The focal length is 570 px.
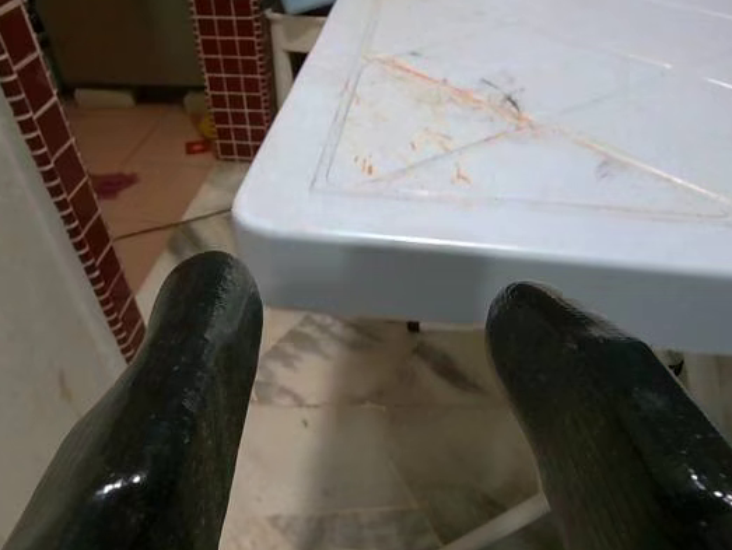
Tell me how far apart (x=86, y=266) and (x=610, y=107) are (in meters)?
0.630

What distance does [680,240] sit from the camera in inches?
9.15

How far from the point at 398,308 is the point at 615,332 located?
170mm

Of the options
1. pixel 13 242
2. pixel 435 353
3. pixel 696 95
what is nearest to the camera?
pixel 696 95

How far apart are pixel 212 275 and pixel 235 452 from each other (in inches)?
1.12

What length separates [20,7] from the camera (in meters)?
0.550

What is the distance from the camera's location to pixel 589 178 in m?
0.263

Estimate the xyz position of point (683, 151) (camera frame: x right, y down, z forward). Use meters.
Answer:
(0.156, -0.061, 0.282)

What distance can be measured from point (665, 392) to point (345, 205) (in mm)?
189

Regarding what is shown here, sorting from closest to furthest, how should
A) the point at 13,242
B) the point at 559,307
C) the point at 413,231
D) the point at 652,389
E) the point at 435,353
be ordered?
1. the point at 652,389
2. the point at 559,307
3. the point at 413,231
4. the point at 13,242
5. the point at 435,353

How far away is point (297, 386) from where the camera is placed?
1.049 m

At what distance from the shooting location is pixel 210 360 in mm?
71

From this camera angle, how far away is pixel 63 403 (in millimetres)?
732

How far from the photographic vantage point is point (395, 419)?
994 millimetres

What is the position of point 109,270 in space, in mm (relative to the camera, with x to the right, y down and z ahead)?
(-345, -6, 748)

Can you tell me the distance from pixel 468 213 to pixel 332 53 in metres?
0.185

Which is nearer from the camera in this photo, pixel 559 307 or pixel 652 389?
pixel 652 389

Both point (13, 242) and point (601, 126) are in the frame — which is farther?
point (13, 242)

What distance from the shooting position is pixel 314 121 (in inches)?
11.80

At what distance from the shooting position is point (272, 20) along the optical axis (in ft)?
4.419

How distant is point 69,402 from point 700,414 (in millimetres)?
820

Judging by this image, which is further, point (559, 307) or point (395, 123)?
point (395, 123)

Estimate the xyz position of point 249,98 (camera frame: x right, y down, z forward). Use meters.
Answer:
(-0.294, -0.447, 1.420)
